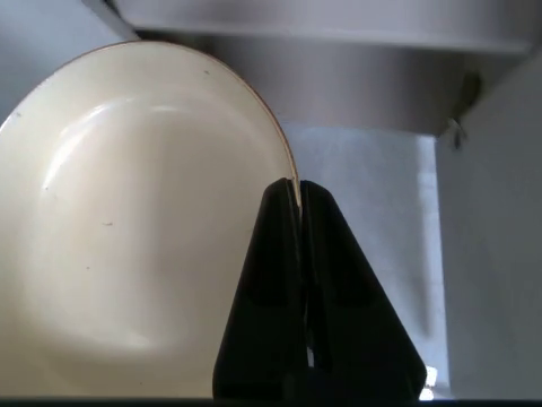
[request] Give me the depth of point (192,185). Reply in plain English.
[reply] Maybe 159 millimetres.
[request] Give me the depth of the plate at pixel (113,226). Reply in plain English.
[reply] Maybe 167 millimetres.
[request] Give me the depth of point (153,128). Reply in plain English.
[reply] Maybe 165 millimetres.
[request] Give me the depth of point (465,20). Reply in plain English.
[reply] Maybe 312 millimetres.
